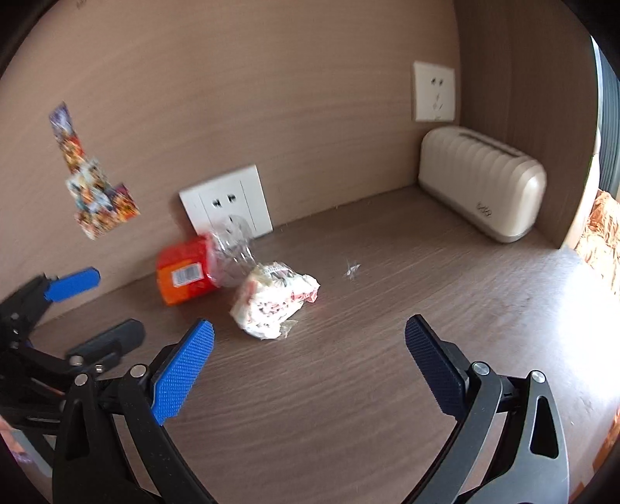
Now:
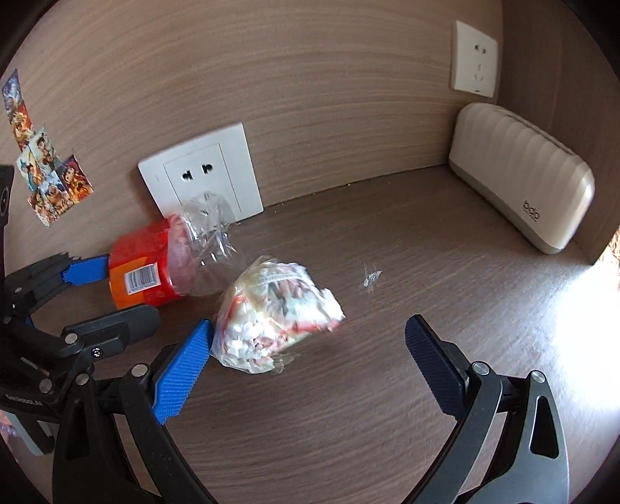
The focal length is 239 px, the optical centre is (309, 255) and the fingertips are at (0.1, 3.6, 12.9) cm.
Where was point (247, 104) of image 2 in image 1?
[258, 150]
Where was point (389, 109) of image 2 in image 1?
[364, 145]
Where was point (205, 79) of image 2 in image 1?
[227, 133]
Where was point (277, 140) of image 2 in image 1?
[280, 176]
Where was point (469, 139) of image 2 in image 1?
[432, 160]
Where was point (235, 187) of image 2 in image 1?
[252, 212]
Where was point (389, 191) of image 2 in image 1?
[368, 209]
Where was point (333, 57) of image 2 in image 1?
[318, 111]
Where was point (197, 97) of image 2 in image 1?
[222, 146]
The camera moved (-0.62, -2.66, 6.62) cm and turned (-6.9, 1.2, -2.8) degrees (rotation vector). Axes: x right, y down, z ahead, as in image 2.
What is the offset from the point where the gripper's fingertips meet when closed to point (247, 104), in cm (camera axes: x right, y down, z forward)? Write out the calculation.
Match in image 1: (258, 150)
Lens distortion: too large to triangulate
Depth ≈ 14.3 cm
Right of the camera ≈ -4.5 cm
Down from the camera ≈ -10.9 cm
From the fingertips = (right, down, depth) − fingertips = (-4.5, -10.9, 14.3) − (0.1, 3.6, 12.9) = (-4.6, -14.5, 1.4) cm
Would the fingertips close on that exact spot? no
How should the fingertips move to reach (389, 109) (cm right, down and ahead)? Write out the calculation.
Match in image 1: (364, 145)
Lens distortion: too large to triangulate
Depth ≈ 17.8 cm
Right of the camera ≈ 7.3 cm
Down from the camera ≈ -13.3 cm
From the fingertips = (right, down, depth) − fingertips = (7.3, -13.3, 17.8) − (0.1, 3.6, 12.9) = (7.2, -16.9, 4.9) cm
Would the fingertips close on that exact spot? no
